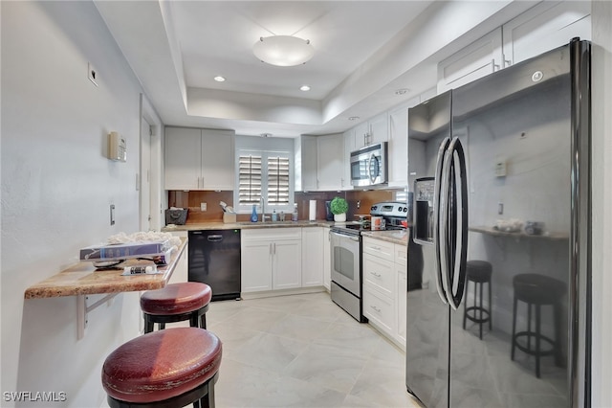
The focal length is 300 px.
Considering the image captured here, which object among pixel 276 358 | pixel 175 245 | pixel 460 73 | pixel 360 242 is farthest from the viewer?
pixel 360 242

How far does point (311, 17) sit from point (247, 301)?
3.13m

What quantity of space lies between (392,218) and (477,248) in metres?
2.09

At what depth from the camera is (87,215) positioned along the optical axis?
1444mm

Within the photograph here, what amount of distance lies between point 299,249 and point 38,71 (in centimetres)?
323

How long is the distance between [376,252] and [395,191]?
1062 mm

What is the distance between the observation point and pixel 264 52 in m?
2.14

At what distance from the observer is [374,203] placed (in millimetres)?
4094

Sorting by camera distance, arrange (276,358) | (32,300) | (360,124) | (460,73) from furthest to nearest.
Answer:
(360,124) > (276,358) > (460,73) > (32,300)

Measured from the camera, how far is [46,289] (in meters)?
0.96

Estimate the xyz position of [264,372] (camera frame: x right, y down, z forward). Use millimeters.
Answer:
(-309, 1246, 2203)

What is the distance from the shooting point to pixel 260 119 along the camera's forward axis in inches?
141

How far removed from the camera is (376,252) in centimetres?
279

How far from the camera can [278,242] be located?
153 inches

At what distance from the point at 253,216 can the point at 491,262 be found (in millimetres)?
3487

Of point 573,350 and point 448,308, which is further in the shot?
point 448,308

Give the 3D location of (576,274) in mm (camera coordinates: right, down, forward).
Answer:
(939, 244, 1031)

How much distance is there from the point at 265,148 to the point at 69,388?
374 cm

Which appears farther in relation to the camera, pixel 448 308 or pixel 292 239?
pixel 292 239

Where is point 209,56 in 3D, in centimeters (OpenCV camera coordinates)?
(-87, -132, 268)

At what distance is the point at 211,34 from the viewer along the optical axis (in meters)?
2.31

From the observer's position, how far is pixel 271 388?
2020 mm
